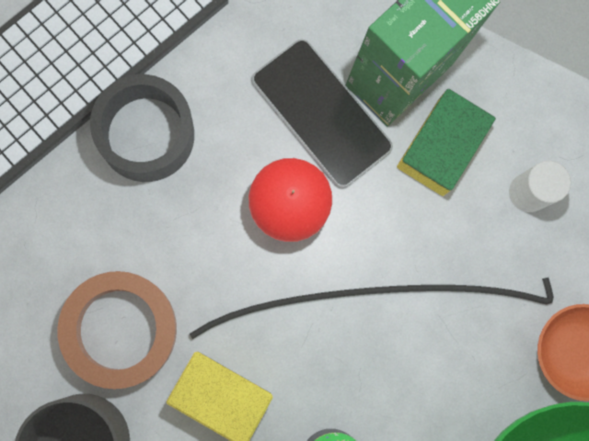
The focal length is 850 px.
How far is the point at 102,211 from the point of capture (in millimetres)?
841

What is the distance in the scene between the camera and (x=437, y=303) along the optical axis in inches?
33.40

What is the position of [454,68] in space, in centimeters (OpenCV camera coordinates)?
(16.5, -15.7, 88.4)

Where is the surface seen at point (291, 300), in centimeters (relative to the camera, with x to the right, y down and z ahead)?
(-0.3, 7.9, 83.3)

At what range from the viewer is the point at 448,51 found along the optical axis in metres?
0.718

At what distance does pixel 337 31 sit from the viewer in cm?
88.2

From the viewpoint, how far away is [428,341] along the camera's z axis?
843 mm

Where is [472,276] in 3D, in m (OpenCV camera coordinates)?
(0.177, 0.056, 0.855)

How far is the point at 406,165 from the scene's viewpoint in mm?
838

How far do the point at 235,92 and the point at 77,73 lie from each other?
0.521ft

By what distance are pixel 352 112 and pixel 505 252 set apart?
20.9cm

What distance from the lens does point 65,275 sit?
83.0 cm

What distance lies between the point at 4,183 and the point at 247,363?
297mm

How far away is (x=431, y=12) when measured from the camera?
71.6cm

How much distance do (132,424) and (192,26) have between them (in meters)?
0.400

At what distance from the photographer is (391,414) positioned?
0.830m

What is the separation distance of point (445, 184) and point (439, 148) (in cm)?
3.6
